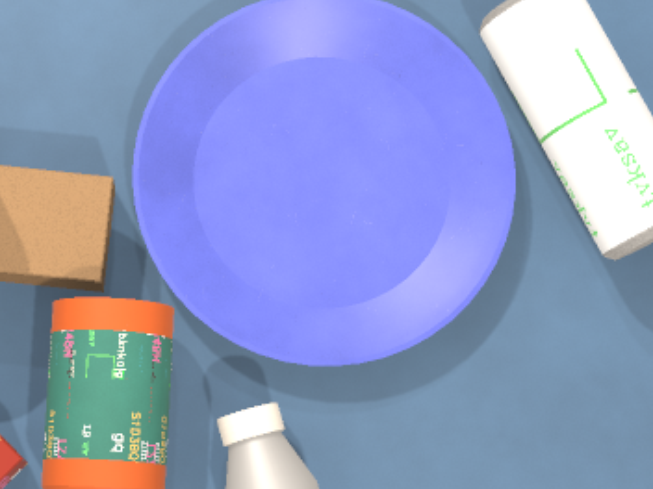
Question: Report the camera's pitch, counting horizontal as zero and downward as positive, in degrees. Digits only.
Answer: 80

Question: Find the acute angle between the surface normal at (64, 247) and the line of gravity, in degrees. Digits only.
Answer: 0

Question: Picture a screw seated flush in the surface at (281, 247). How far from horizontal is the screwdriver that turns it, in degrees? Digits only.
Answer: 90

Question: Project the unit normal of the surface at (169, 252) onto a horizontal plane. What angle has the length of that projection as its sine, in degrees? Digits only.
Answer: 30

